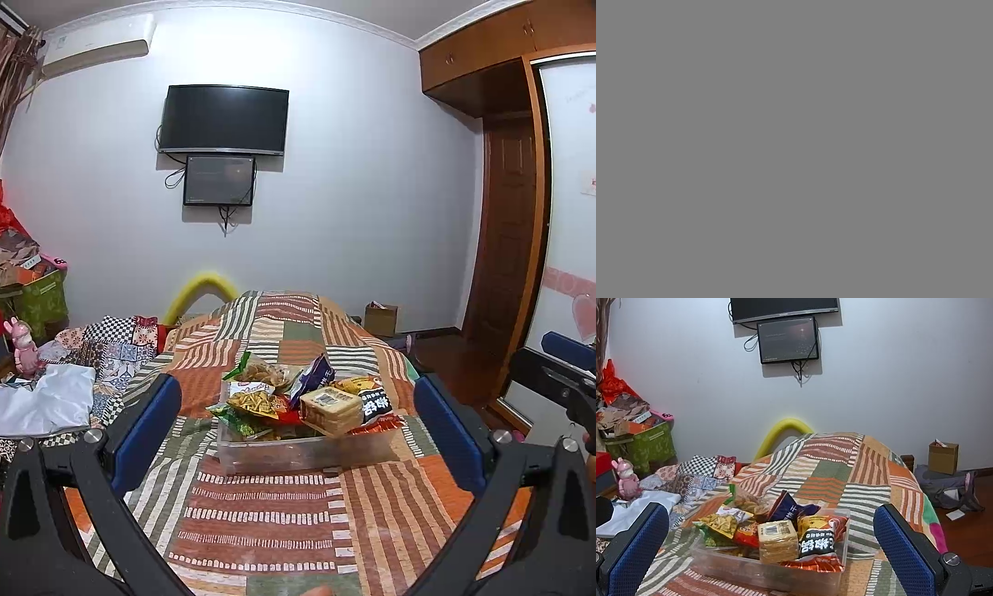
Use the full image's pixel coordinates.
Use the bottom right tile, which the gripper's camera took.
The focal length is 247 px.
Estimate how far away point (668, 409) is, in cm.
196.0
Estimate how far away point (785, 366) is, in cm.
164.5
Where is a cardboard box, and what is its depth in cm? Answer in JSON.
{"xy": [943, 457], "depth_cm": 125.6}
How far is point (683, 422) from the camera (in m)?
1.962
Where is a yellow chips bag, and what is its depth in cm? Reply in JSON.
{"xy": [720, 525], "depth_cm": 38.1}
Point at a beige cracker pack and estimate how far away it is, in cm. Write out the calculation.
Position in the image: (778, 535)
Endpoints: (758, 544), (798, 540)
Apparent size = √((798 − 758)² + (544 − 540)²) = 40 px
Actual size ≈ 5.4 cm
Distance from the camera = focal length × actual size ÷ apparent size = 247 × 5.4 ÷ 40 = 33.3 cm
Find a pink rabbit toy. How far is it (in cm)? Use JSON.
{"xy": [627, 479], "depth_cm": 109.5}
